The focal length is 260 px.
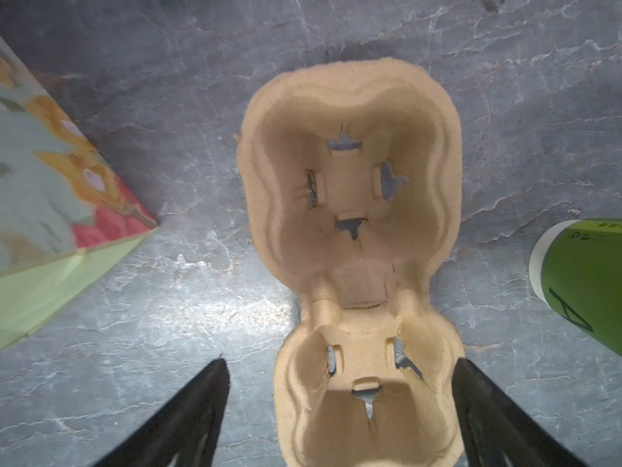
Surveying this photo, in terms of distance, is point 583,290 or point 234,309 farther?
point 234,309

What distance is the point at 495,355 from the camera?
0.182 meters

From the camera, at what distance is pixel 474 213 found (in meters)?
0.166

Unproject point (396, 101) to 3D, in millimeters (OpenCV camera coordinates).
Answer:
(40, -58, 117)

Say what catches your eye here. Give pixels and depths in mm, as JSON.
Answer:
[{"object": "pulp cup carrier", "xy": [350, 226], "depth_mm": 169}, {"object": "grey table", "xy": [528, 101], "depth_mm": 152}]

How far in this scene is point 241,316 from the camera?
18.5cm

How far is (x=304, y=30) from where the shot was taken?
15.4 cm

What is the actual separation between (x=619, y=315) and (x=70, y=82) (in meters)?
0.312

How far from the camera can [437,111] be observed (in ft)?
0.351

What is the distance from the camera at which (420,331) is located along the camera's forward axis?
14.2 centimetres

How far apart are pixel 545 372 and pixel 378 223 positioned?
0.561 feet

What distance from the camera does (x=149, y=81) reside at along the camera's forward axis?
0.536 ft

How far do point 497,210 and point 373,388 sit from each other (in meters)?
0.146

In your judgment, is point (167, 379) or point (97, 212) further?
point (167, 379)

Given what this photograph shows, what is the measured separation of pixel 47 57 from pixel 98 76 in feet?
0.092

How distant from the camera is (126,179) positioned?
17.4cm

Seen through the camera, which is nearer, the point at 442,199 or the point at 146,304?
the point at 442,199

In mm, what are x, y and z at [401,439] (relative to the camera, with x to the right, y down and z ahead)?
(55, 115, 155)
